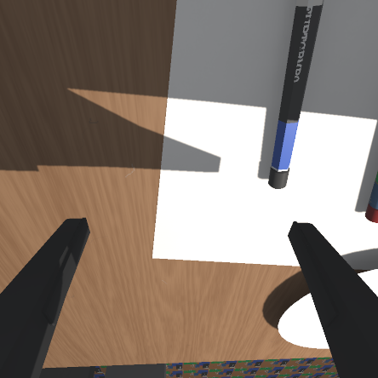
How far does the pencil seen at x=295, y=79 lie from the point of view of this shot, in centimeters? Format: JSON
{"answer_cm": 10}
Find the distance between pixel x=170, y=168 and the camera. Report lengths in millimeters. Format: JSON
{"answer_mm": 139}
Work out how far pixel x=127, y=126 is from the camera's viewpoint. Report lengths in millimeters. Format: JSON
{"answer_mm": 123}
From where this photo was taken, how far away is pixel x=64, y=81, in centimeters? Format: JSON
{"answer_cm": 11}
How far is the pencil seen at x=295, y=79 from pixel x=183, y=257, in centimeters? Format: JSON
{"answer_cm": 14}
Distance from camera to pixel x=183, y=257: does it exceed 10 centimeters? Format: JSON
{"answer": true}
